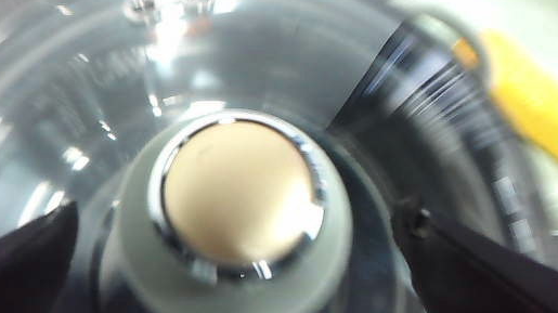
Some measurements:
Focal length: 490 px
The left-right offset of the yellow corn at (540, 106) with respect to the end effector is 19.9 centimeters right.
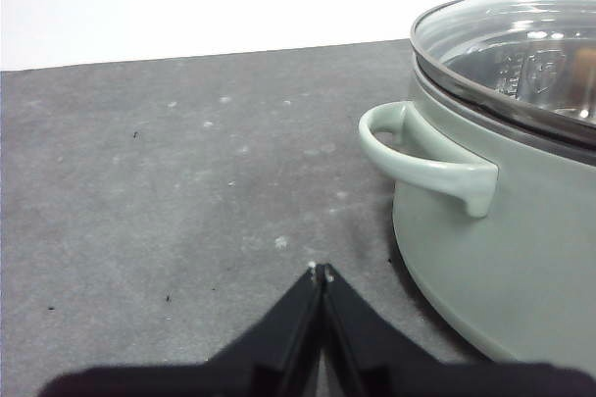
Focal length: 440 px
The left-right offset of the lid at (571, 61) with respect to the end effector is 17.4 centimeters right.
